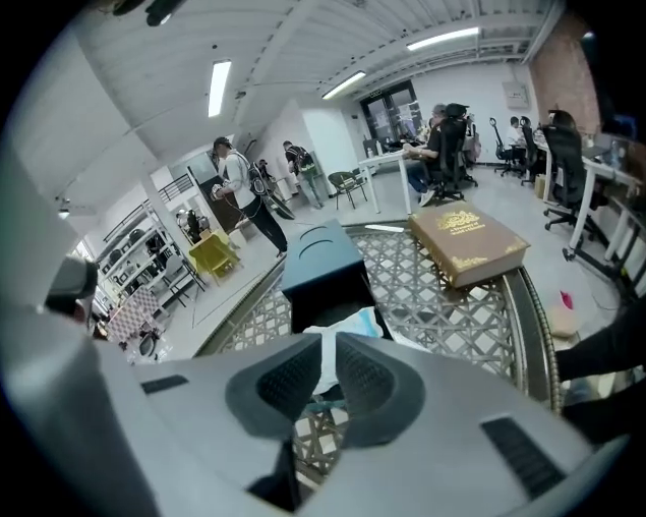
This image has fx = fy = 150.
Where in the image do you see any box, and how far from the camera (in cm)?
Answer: (324, 257), 28.9 cm
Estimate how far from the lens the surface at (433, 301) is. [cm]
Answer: approx. 21.4 cm
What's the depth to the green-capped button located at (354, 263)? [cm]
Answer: no green-capped button in view
